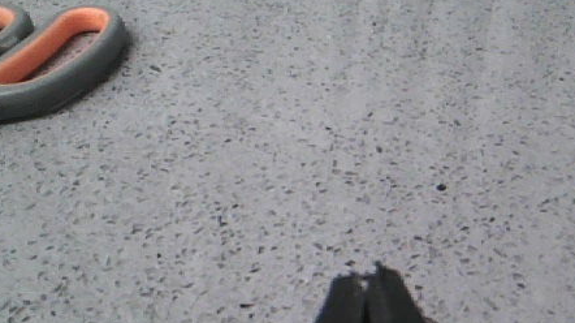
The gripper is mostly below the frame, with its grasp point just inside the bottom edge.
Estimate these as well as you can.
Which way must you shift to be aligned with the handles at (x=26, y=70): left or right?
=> Left, I think.
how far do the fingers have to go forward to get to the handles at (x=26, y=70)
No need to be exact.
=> Around 14 cm to go.
